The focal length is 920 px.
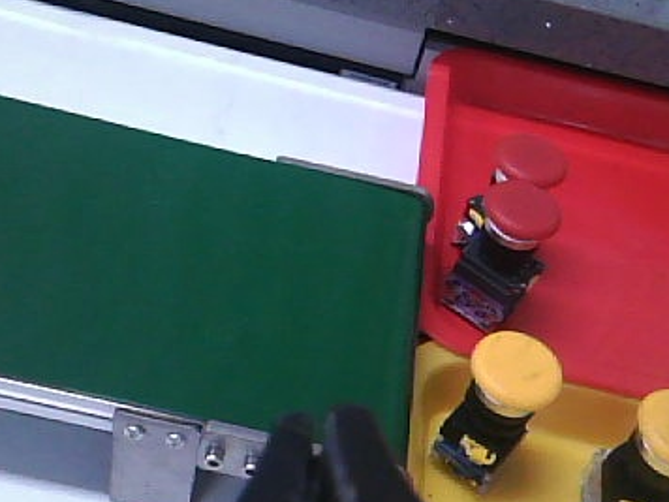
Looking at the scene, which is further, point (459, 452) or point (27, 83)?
point (27, 83)

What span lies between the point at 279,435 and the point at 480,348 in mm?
290

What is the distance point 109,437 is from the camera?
408 millimetres

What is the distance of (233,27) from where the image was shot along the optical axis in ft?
2.02

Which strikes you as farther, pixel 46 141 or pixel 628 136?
pixel 628 136

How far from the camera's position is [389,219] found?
0.44m

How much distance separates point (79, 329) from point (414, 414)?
159 mm

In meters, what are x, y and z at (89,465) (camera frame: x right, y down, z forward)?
(-0.106, 0.092, 0.401)

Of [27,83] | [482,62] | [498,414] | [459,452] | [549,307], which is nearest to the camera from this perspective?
[498,414]

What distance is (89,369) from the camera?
35.0 cm

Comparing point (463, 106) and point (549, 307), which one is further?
point (463, 106)

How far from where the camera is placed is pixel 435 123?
552mm

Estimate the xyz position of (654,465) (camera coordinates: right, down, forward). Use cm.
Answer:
(12.8, 8.5, 37.7)

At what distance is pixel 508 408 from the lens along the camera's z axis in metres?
0.38

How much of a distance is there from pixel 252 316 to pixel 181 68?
0.26 meters

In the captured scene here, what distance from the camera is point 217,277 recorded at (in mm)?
392

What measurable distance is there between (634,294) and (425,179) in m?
0.14

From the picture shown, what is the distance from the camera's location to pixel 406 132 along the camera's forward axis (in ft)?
1.94

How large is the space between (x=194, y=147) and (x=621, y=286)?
0.26 metres

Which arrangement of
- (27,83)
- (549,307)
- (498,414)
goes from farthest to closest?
(27,83) → (549,307) → (498,414)

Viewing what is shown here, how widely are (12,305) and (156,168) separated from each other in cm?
9.8

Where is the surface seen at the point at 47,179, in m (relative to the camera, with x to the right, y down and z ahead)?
(-0.127, -0.032, 0.409)

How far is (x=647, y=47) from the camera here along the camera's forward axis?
562 millimetres
